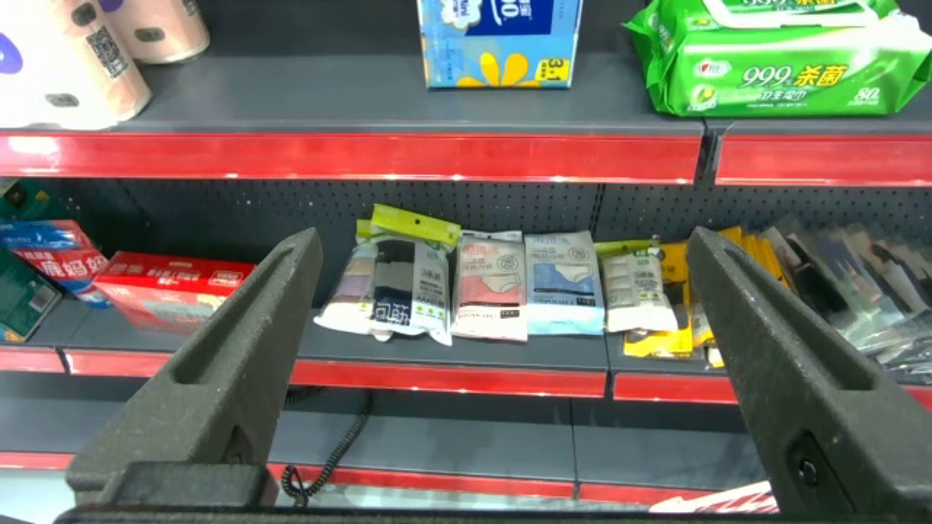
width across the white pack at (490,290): 11.1 centimetres
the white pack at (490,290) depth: 77.8 centimetres
